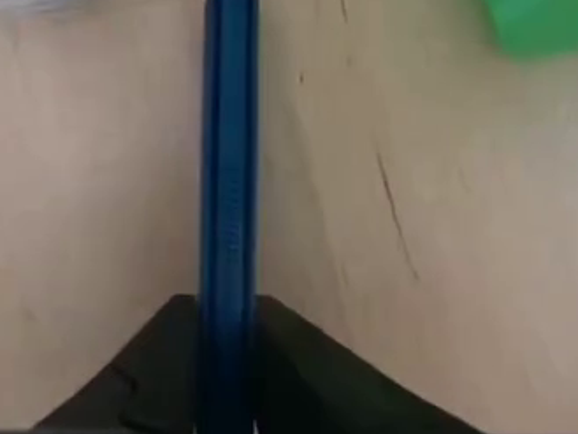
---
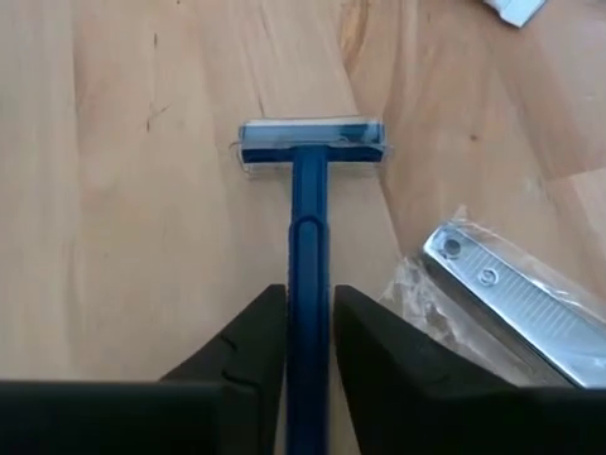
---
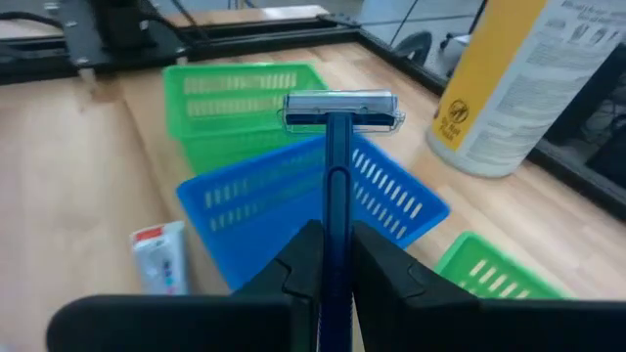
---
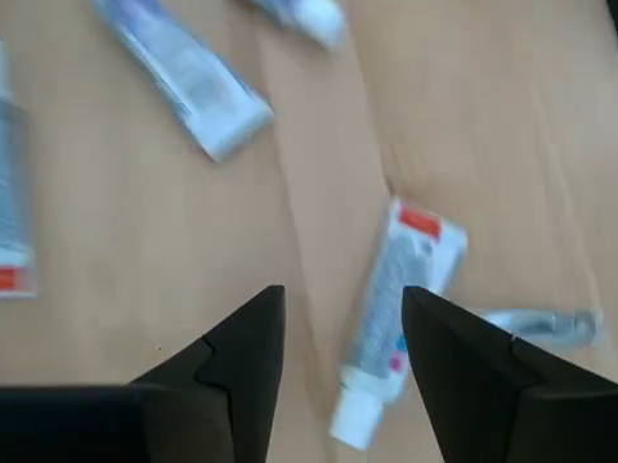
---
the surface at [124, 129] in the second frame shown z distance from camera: 13 centimeters
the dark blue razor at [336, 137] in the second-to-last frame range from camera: 11 centimeters
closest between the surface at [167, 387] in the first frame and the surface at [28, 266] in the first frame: The surface at [167, 387] in the first frame
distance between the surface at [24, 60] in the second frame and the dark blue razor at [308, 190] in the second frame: 12 centimeters
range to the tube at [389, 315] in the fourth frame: 17 centimeters
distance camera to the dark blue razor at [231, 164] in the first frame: 10 centimeters
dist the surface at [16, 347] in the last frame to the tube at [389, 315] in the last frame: 15 centimeters
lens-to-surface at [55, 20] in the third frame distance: 44 centimeters
